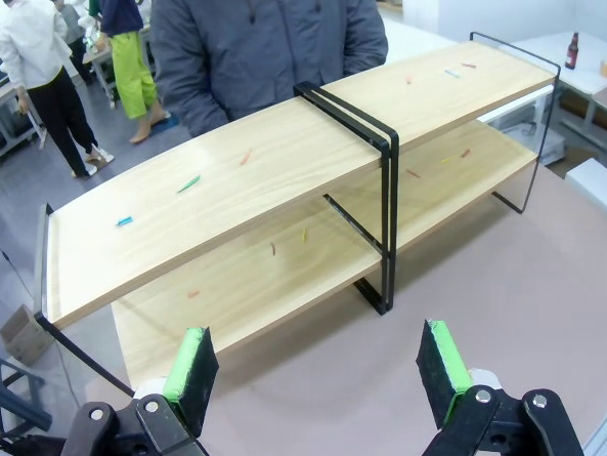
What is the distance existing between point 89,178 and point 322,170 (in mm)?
2534

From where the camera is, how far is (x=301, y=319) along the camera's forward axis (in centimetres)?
65.4

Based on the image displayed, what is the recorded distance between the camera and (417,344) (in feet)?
1.93

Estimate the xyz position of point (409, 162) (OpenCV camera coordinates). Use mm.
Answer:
(197, -122, 664)

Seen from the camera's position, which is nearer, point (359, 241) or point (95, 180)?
point (359, 241)

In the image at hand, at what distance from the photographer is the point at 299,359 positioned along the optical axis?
603 mm

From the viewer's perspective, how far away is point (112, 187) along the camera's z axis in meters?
0.45

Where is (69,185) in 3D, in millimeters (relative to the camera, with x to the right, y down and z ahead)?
(-1733, -317, 2363)

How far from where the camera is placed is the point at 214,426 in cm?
53.7

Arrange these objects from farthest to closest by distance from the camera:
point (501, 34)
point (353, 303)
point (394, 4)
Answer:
point (394, 4) > point (501, 34) > point (353, 303)

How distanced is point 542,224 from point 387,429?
1.823ft

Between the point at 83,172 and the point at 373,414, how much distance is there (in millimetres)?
2485

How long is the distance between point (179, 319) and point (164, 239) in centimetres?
19.4

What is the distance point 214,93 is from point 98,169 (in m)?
2.17

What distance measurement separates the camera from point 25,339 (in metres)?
1.37

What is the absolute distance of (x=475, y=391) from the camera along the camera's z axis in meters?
0.09

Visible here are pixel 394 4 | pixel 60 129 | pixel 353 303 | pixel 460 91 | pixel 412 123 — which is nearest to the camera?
pixel 412 123

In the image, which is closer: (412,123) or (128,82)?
(412,123)

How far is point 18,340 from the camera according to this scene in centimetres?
134.5

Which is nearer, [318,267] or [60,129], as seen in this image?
[318,267]

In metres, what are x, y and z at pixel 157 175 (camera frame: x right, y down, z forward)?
(-0.184, -0.066, 0.440)

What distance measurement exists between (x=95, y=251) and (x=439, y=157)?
59.0 centimetres

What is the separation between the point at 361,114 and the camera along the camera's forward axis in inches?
17.16
